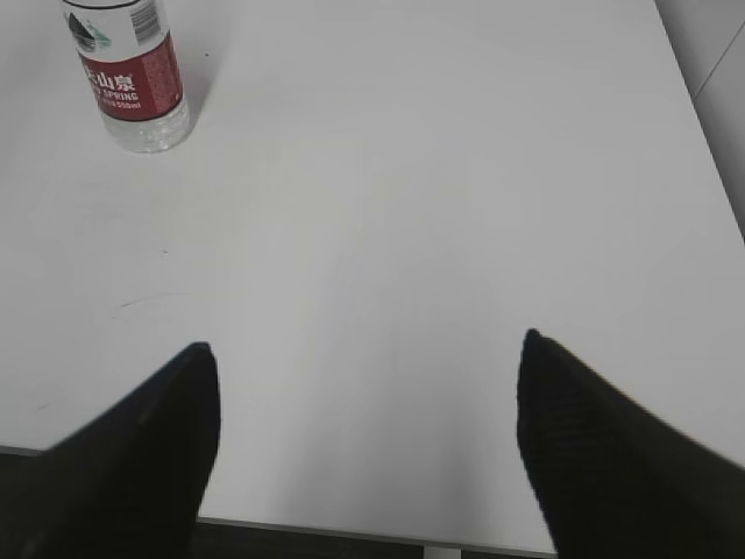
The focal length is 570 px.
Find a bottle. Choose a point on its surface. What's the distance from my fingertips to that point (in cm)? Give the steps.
Where the fingertips would meet: pixel (369, 378), depth: about 12.1 cm
Bottle: pixel (128, 76), depth: about 39.1 cm
Forward = object depth - fingertip depth = 39.1 - 12.1 = 27.0 cm
Right of the fingertips: about -16.6 cm
Down from the fingertips: about -14.9 cm
Straight-line distance = sqrt(forward^2 + right^2 + down^2) = sqrt(27.0^2 + (-16.6)^2 + (-14.9)^2) = 35.0 cm
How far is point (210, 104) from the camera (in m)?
0.49
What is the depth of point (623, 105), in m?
0.53
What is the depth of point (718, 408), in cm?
35.7
